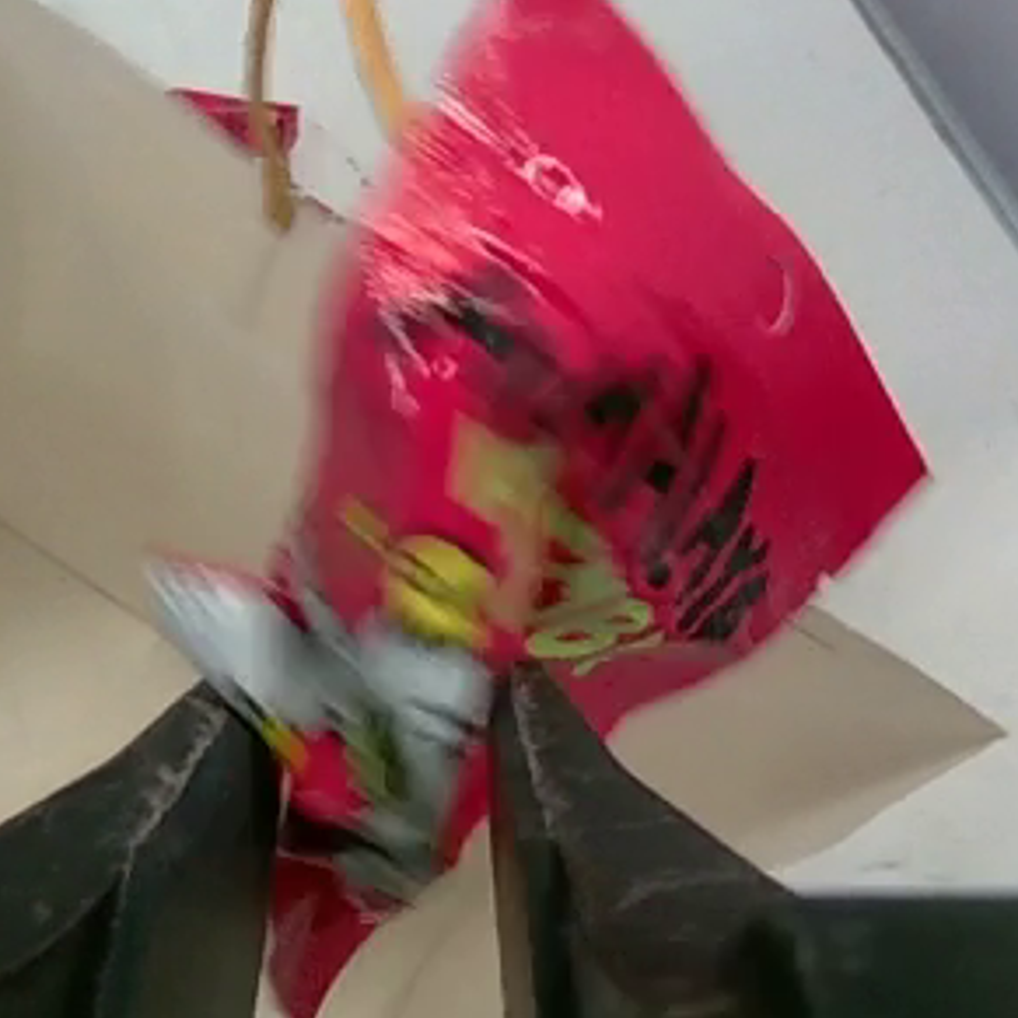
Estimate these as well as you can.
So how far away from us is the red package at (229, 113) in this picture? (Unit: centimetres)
52.1
